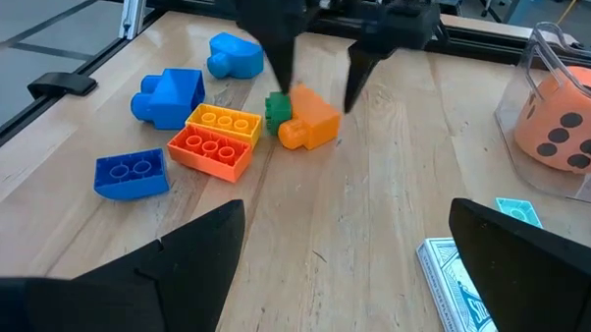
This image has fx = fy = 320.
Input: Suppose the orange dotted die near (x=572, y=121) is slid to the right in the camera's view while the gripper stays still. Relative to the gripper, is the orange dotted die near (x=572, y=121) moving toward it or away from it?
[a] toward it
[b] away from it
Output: b
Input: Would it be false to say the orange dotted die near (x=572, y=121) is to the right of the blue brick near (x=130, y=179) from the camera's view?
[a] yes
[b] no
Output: b
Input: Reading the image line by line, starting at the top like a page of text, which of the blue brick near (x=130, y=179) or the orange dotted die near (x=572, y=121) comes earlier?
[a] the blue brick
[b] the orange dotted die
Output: b
